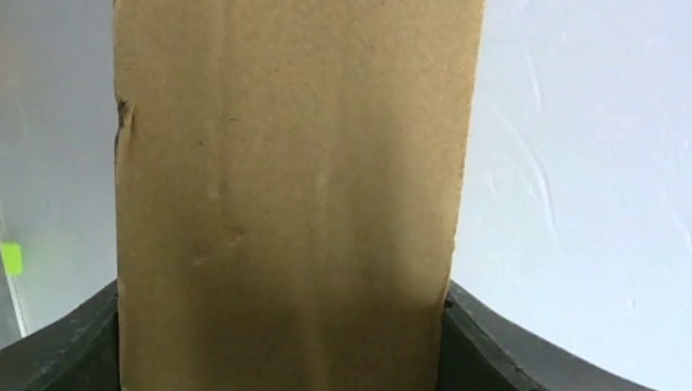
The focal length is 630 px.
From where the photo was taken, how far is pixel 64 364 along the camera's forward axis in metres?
0.085

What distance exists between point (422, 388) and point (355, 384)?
0.041ft

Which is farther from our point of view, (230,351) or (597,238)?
(597,238)

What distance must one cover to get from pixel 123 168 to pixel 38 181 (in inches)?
16.91

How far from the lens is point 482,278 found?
0.382 meters

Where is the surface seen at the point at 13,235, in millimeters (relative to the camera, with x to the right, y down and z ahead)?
(-272, 32, 487)

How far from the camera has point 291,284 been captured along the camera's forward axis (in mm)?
108

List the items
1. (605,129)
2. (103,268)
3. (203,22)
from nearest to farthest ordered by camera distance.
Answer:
(203,22) < (605,129) < (103,268)

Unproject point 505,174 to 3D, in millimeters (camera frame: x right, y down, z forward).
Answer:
(91, -12, 371)

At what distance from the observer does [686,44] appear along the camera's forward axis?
0.336 m

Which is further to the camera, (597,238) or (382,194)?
(597,238)

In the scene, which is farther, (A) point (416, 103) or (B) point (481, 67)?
(B) point (481, 67)

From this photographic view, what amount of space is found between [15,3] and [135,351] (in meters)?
0.455

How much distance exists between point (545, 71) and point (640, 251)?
0.111 m

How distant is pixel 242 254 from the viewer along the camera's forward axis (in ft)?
0.345

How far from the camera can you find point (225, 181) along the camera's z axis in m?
0.102

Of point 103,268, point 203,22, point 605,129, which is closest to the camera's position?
point 203,22

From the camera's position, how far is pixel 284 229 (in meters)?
0.105

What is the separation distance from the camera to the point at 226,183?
102 millimetres

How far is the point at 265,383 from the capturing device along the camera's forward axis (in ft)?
0.365

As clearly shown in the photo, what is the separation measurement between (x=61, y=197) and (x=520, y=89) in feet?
1.123

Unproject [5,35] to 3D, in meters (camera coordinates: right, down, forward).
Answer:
(-0.268, -0.126, 0.470)
